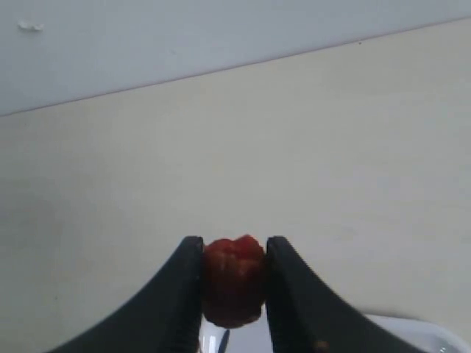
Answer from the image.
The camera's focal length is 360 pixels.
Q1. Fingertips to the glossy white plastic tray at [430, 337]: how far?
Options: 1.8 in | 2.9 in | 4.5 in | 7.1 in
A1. 7.1 in

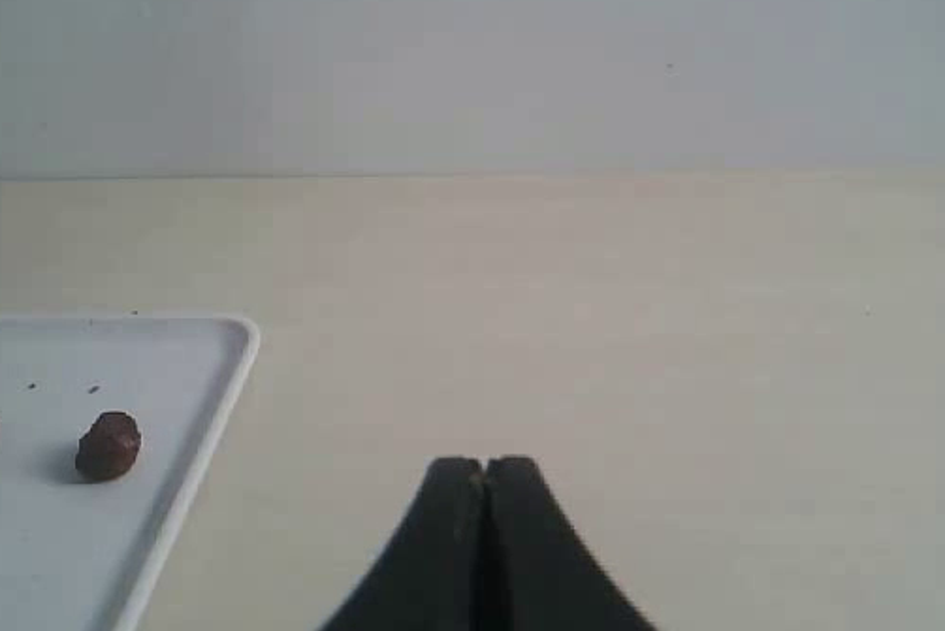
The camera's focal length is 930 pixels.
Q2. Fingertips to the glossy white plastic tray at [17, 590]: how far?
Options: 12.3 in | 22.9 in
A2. 12.3 in

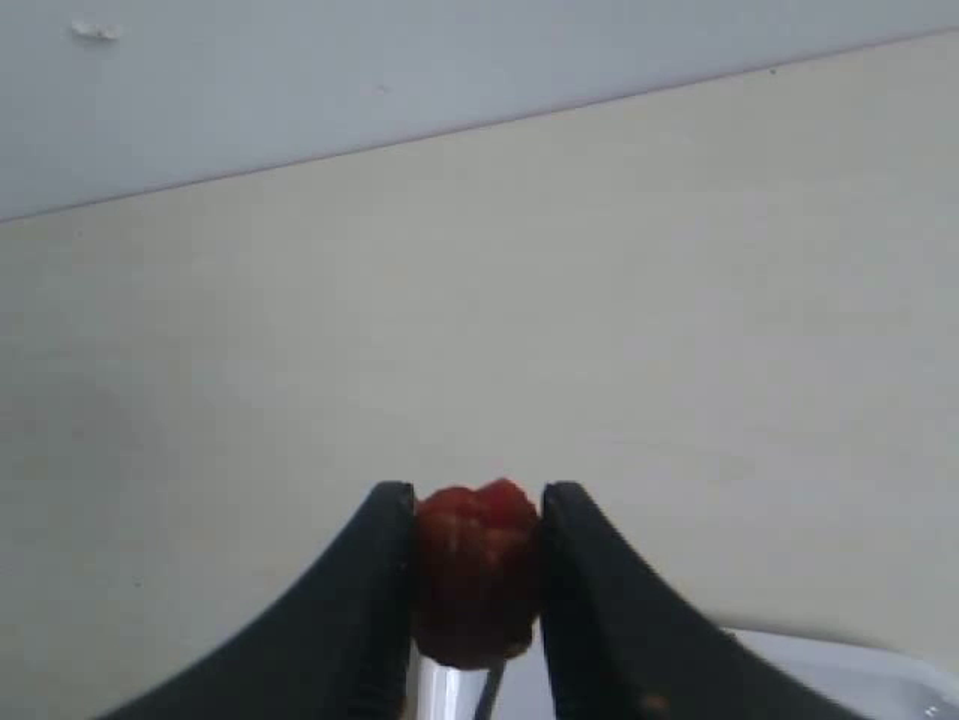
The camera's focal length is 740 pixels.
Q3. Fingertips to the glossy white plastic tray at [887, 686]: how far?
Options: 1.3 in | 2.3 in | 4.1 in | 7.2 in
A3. 7.2 in

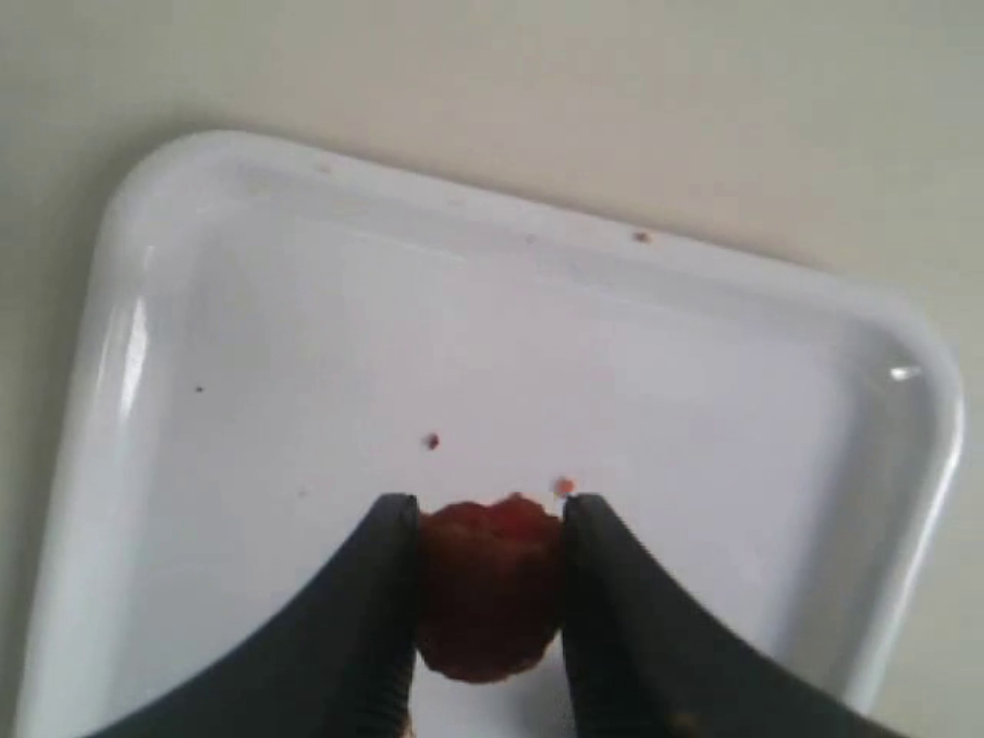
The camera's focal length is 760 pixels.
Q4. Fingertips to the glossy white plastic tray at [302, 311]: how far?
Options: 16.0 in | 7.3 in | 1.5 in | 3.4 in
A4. 3.4 in

